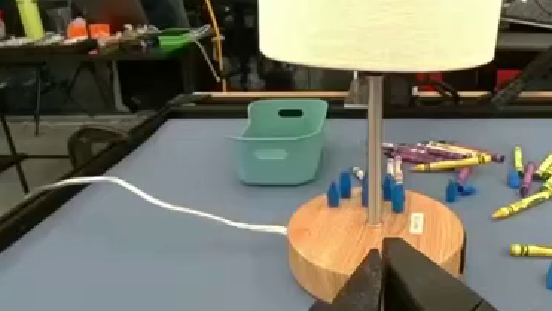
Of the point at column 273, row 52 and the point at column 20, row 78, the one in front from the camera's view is the point at column 273, row 52.
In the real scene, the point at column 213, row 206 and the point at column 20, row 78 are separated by 147.6 inches, point to point.
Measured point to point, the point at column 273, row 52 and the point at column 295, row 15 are 1.2 inches apart.
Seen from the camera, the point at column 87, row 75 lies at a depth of 147.8 inches.
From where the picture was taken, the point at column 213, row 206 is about 19.8 inches away.
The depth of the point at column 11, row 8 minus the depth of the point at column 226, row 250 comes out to 87.9 inches.
